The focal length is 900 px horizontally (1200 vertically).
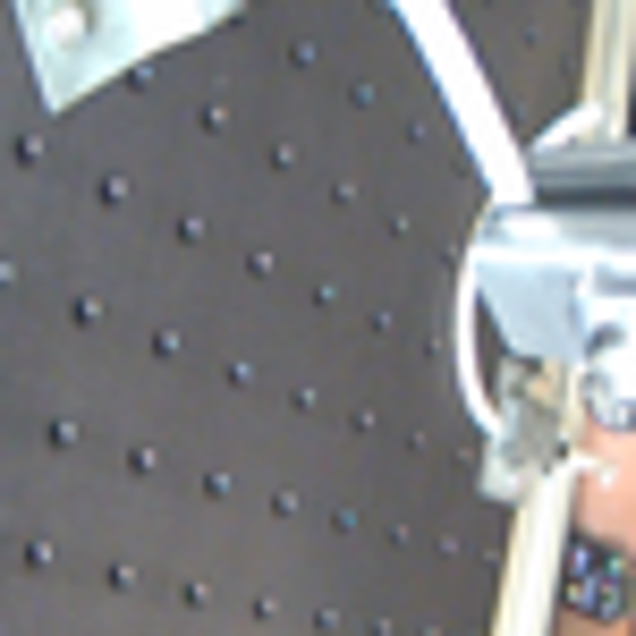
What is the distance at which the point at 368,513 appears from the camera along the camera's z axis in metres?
0.291

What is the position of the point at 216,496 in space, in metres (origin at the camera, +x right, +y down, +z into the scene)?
(-0.029, 0.038, 0.256)

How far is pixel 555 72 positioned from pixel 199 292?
168 millimetres

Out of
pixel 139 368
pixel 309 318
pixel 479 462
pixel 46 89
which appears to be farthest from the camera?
pixel 479 462

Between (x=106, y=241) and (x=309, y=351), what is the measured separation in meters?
0.071

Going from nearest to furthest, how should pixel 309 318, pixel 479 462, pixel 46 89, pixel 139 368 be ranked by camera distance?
pixel 46 89 < pixel 139 368 < pixel 309 318 < pixel 479 462

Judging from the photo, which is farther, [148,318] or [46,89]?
[148,318]

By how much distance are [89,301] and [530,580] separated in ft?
0.689

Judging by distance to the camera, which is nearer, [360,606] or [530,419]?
[360,606]

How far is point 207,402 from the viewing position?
0.252 meters

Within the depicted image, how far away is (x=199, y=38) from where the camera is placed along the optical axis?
0.244m

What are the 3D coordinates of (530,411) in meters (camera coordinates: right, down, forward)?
(0.079, 0.026, 0.328)

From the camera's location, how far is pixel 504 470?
0.328 meters

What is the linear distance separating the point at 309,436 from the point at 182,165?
74 mm

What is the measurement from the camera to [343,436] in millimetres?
283

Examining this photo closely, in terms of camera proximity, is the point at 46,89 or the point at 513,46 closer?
the point at 46,89

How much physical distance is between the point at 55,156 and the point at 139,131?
25mm

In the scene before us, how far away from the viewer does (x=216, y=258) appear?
25.2 cm

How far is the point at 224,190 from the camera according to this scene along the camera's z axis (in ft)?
0.827

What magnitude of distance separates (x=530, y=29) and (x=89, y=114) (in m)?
0.179

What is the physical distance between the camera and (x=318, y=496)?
27.8 centimetres

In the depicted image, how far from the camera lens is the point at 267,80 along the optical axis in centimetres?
25.9

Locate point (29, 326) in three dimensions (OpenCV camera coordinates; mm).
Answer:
(-73, 2, 220)
